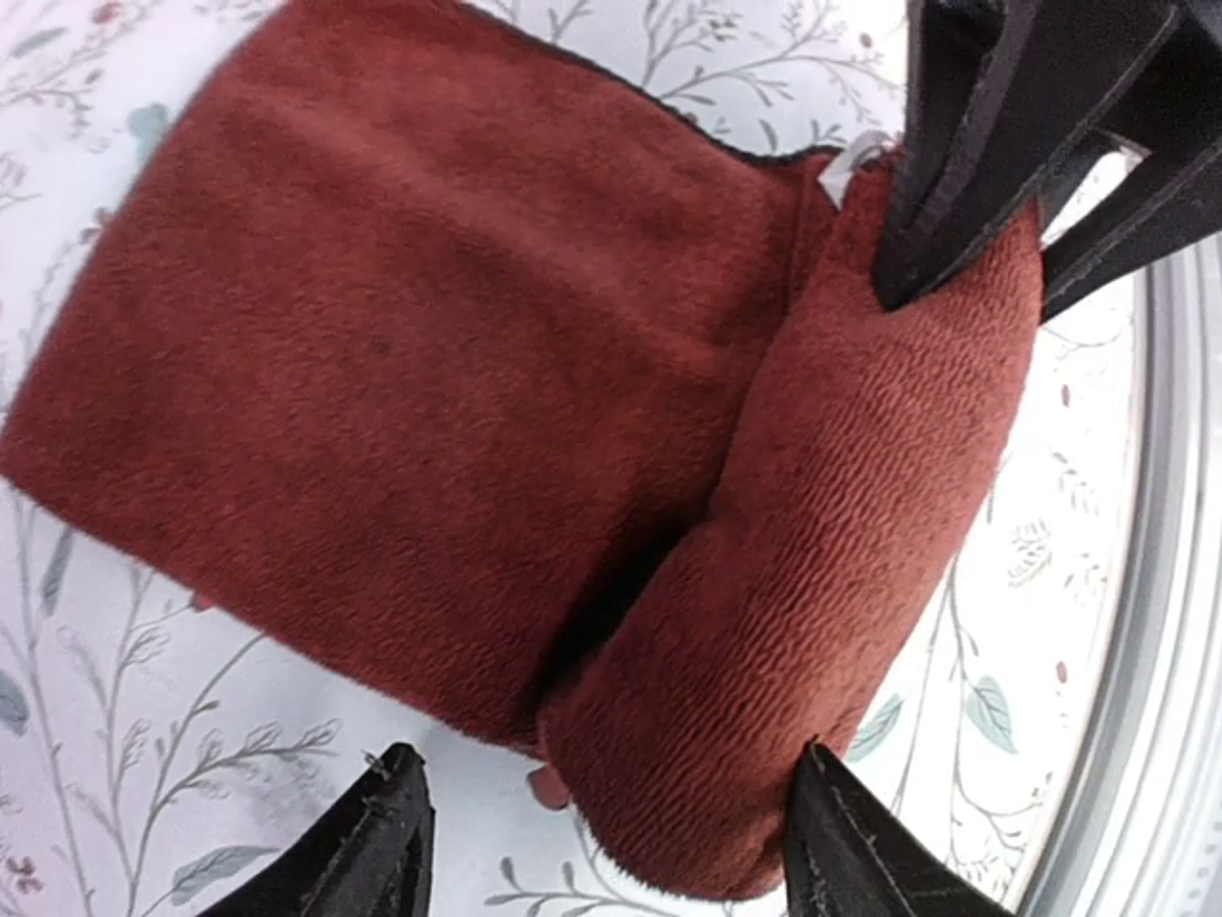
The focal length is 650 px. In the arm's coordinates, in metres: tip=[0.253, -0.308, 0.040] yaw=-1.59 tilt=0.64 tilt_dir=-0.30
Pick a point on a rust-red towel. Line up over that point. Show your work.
Rust-red towel: at (516, 392)
Going straight down, the gripper lands at: (608, 778)
Error right in the picture ≈ -0.013 m
Error up in the picture ≈ 0.068 m
Picture right, in the arm's axes = (cos(yaw), sin(yaw)) = (cos(-1.59), sin(-1.59)) = (-0.019, -1.000)
Picture up, in the arm's axes = (-sin(yaw), cos(yaw)) = (1.000, -0.019)
Move = error right × picture right + error up × picture up = -0.013 × (-0.019, -1.000) + 0.068 × (1.000, -0.019) = (0.068, 0.012) m
New position = tip + move = (0.253, -0.308) + (0.068, 0.012) = (0.321, -0.296) m
Length of the move = √(0.068² + 0.012²) = 0.069 m
Already lined up (within 0.02 m)? 0.069 ≥ 0.02, so no
